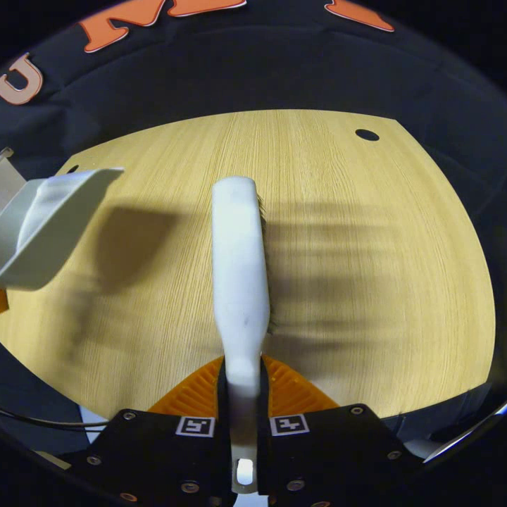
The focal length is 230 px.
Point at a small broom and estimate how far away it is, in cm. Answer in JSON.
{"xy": [240, 267], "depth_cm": 11.7}
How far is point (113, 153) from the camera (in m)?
0.416
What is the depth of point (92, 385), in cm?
19.6
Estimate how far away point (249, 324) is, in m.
0.108
